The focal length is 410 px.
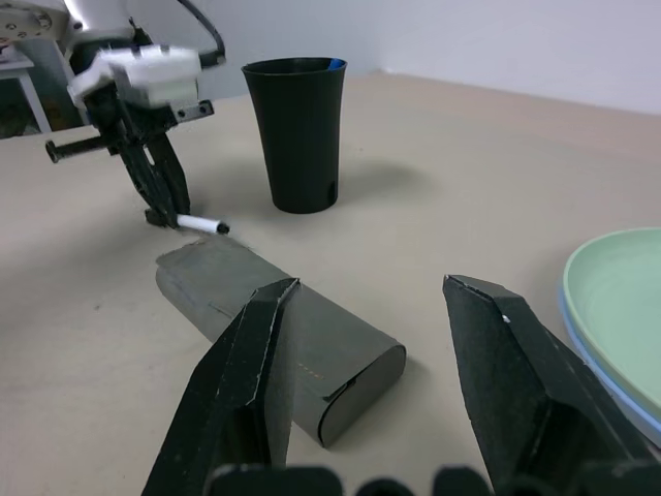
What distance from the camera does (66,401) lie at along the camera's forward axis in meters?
0.189

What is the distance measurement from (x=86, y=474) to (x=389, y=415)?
0.123 meters

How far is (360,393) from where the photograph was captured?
0.164 metres

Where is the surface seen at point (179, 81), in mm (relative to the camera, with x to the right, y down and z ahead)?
(-93, -107, 259)

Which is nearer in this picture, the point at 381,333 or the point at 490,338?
the point at 490,338

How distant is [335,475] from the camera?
0.172ft

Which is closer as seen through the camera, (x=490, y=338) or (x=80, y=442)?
(x=490, y=338)

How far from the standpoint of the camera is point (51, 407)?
0.611ft

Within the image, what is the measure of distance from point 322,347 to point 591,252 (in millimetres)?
162

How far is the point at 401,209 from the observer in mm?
337

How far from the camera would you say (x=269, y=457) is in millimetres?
65

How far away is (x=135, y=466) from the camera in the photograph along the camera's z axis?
160mm

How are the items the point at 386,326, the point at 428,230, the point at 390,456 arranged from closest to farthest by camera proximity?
the point at 390,456
the point at 386,326
the point at 428,230

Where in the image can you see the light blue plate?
(617, 391)

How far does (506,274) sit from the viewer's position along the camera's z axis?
0.837 feet

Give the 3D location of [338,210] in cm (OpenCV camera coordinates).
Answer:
(1.0, -3.2, 33.9)

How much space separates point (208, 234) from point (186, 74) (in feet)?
0.370

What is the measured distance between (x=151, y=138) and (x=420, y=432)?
10.52 inches
